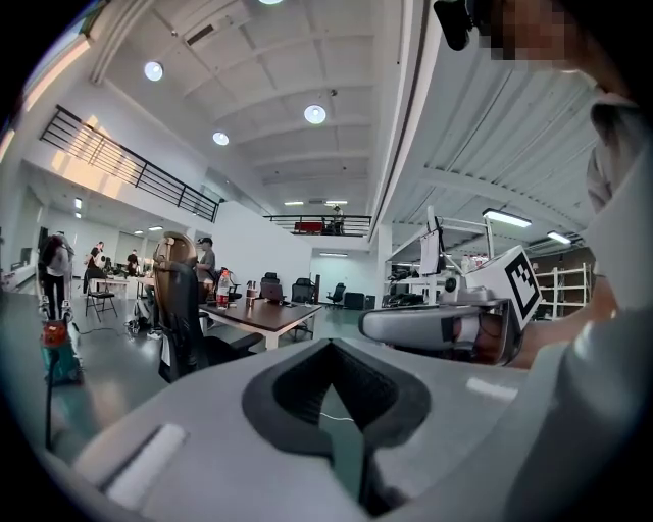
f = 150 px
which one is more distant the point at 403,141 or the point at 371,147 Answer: the point at 371,147
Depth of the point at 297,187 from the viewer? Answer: around 7.66 m
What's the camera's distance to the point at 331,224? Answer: around 6.17 m
